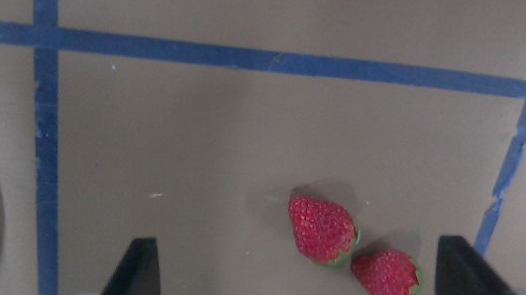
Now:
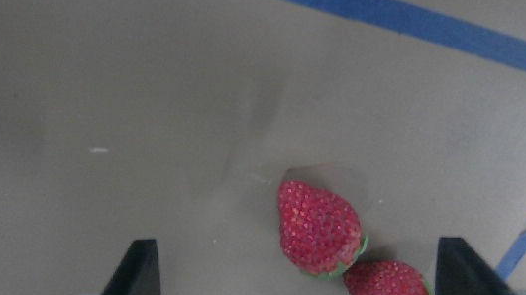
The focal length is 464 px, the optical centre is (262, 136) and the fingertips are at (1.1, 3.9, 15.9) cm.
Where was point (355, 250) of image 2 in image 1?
[351, 240]
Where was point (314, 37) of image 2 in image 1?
[293, 92]
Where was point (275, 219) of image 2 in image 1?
[289, 226]
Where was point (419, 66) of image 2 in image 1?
[373, 99]
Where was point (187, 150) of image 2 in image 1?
[218, 186]
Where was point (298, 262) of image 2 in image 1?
[310, 255]
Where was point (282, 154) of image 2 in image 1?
[287, 178]
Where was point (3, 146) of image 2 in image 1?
[89, 201]
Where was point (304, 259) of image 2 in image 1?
[314, 251]
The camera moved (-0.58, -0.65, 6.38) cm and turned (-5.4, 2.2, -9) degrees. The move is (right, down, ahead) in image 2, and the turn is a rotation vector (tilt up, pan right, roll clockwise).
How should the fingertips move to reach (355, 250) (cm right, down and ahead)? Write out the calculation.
Same point in image 1: (351, 240)
Lens distortion: small
Without the rotation = (351, 240) rotated by (5.4, -2.2, 9) degrees = (318, 205)
Disparity in y = 205 - 250 = -45 px
Pixels from centre = 205 - 136 = 69 px
Depth = (focal length · move down - pixels from centre · move ahead) / disparity = (464 · (-0.65) - 69 · 6.38) / (-45) = (-301.6 - 440.22) / (-45) = -741.82 / (-45) = 16.5 cm
Right of the camera = (x - centre x) · depth / focal length = (355 - 262) · 16.5 / 464 = 3.3 cm
Down from the camera = (y - centre y) · depth / focal length = (250 - 136) · 16.5 / 464 = 4.1 cm
From the fingertips = (right, down, depth) - fingertips = (3.3, 4.1, 16.5) - (1.1, 3.9, 15.9) = (2.2, 0.2, 0.6) cm
Is that point where the fingertips would close? maybe
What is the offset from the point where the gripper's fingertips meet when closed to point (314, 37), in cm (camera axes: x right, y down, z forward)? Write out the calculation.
Same point in image 1: (293, 92)
Lens distortion: small
Without the rotation = (293, 92) rotated by (5.4, -2.2, 9) degrees = (286, 52)
Disparity in x = 286 - 314 = -28 px
Pixels from centre = 286 - 262 = 24 px
Depth = (focal length · move right - pixels from centre · move ahead) / disparity = (464 · (-0.58) - 24 · 6.38) / (-28) = (-269.12 - 153.12) / (-28) = -422.24 / (-28) = 15.1 cm
Right of the camera = (x - centre x) · depth / focal length = (314 - 262) · 15.1 / 464 = 1.7 cm
Down from the camera = (y - centre y) · depth / focal length = (37 - 136) · 15.1 / 464 = -3.2 cm
From the fingertips = (right, down, depth) - fingertips = (1.7, -3.2, 15.1) - (1.1, 3.9, 15.9) = (0.6, -7.1, -0.8) cm
Is that point where the fingertips would close? no
